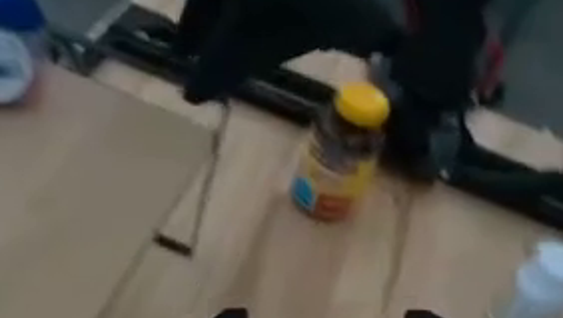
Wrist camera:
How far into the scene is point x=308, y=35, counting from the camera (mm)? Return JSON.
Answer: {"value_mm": 309}
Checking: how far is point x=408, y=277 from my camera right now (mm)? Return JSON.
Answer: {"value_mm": 645}
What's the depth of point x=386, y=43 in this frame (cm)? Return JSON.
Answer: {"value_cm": 27.7}
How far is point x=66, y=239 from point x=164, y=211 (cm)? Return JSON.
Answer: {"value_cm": 6.8}
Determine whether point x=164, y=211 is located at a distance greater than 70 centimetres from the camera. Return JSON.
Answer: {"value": false}
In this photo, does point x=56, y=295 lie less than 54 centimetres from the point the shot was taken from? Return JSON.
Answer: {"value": true}
